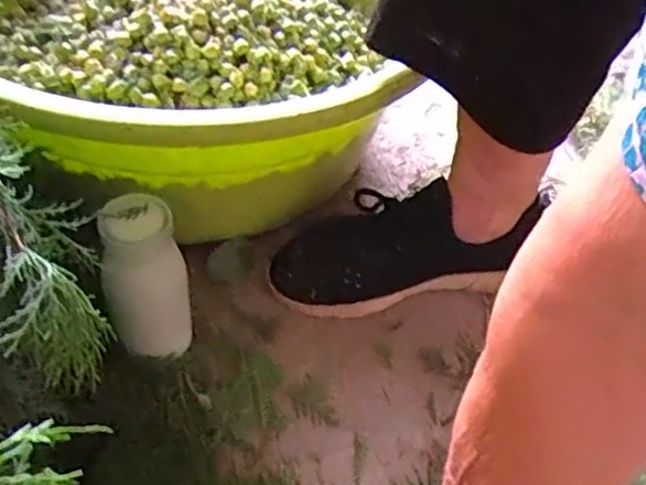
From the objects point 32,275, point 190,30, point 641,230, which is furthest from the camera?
point 190,30

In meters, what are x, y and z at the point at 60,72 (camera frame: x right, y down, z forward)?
(-0.205, -0.133, 0.530)

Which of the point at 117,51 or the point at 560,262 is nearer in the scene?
the point at 560,262

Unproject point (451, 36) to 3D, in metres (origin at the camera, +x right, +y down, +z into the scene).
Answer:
(0.083, -0.132, 0.438)

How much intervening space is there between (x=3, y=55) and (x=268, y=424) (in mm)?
375

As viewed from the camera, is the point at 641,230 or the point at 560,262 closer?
the point at 641,230

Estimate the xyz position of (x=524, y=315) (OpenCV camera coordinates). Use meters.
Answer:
(0.074, 0.027, 0.249)

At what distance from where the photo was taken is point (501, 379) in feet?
0.851

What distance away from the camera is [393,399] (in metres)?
0.519

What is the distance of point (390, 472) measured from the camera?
19.17 inches

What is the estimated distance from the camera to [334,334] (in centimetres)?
54.6

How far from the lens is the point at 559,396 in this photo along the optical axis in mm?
251

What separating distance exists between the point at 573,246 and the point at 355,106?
0.236m

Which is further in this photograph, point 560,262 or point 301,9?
point 301,9

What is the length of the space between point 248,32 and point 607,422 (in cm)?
40.6

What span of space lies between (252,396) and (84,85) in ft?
0.883

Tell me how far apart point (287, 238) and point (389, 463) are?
198mm

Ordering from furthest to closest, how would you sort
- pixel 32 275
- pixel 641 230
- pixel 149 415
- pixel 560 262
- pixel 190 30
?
1. pixel 190 30
2. pixel 149 415
3. pixel 32 275
4. pixel 560 262
5. pixel 641 230

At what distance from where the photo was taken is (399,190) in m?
0.665

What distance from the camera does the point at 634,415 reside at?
247mm

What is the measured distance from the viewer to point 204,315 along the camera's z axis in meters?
0.541

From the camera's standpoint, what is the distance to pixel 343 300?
545 mm

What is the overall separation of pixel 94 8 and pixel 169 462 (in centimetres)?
37.6
